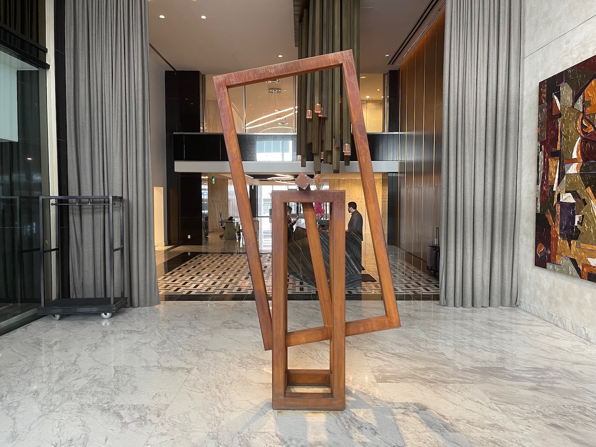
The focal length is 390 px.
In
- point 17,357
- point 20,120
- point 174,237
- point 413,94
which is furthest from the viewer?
point 174,237

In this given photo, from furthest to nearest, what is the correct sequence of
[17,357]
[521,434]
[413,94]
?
1. [413,94]
2. [17,357]
3. [521,434]

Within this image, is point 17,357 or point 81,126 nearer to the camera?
point 17,357

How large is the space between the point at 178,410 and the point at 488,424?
1.67 m

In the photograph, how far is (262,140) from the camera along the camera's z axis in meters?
9.88

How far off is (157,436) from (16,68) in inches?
148

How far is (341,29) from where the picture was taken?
5.13 m

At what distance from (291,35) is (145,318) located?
5.72 m

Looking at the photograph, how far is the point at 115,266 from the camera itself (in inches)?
173

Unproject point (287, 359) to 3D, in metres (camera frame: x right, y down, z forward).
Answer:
(-0.07, 0.84, 2.44)

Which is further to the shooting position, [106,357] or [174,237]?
[174,237]

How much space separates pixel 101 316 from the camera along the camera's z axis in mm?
4047

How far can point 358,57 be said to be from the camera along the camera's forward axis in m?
5.24

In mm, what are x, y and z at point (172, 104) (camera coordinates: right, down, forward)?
(-3210, -3042, 10094)

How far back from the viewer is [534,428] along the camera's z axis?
6.64 feet

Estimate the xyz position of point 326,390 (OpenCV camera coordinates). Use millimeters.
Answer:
(177, 1044, 2461)

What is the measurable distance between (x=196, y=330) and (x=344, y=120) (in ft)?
10.2

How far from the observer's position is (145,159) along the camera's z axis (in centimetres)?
439

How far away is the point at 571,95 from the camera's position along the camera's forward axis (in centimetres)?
345

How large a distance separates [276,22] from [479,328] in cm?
573

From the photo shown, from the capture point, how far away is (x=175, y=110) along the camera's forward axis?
397 inches

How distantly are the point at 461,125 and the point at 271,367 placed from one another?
3.23 m
